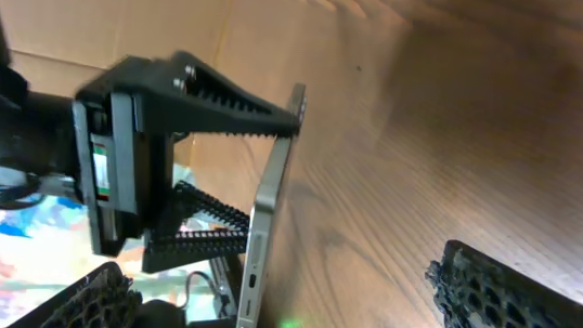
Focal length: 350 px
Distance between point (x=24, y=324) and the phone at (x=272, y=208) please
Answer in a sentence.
A straight line from point (x=24, y=324) to the phone at (x=272, y=208) would be 8.4 centimeters long.
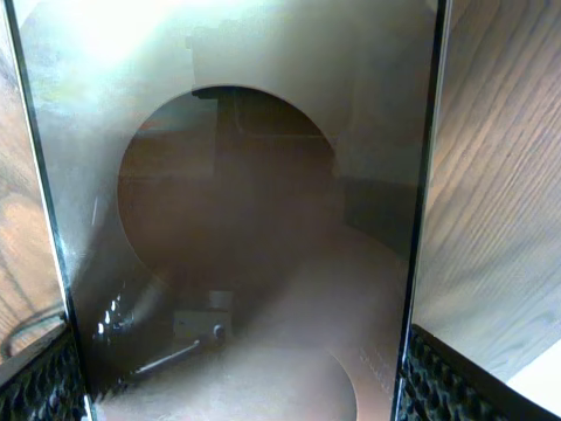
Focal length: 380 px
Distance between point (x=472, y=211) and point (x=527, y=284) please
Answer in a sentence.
A straight line from point (x=472, y=211) to point (x=527, y=284) would be 18.9 centimeters long.
